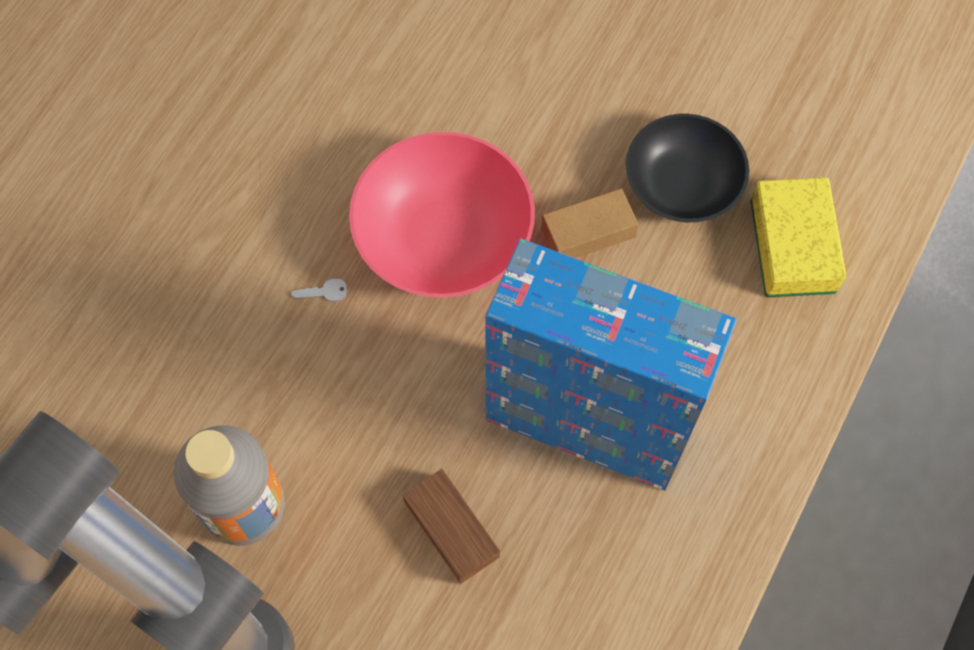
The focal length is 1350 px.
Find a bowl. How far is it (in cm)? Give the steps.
Pixel: (440, 214)
Edges: (388, 282), (492, 144)
Apparent span = sqrt((492 - 388)^2 + (282 - 144)^2) = 173 px
Physical span ≈ 14.4 cm
Distance = focal length * physical span / apparent span = 1350 * 14.4 / 173 = 112.4 cm
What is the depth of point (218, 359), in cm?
107.4
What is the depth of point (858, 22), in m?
1.20
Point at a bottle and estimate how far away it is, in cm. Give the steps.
Pixel: (229, 485)
Edges: (194, 513), (266, 457)
Apparent span = sqrt((266 - 194)^2 + (513 - 457)^2) = 91 px
Physical span ≈ 6.2 cm
Distance = focal length * physical span / apparent span = 1350 * 6.2 / 91 = 92.0 cm
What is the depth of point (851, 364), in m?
1.07
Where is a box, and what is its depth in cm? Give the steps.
Pixel: (599, 362)
Edges: (485, 323), (703, 405)
Apparent span = sqrt((703 - 485)^2 + (405 - 323)^2) = 233 px
Physical span ≈ 14.8 cm
Distance = focal length * physical span / apparent span = 1350 * 14.8 / 233 = 85.8 cm
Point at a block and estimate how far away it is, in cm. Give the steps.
Pixel: (451, 526)
Edges: (421, 482), (481, 569)
Apparent span = sqrt((481 - 421)^2 + (569 - 482)^2) = 106 px
Physical span ≈ 7.9 cm
Distance = focal length * physical span / apparent span = 1350 * 7.9 / 106 = 100.6 cm
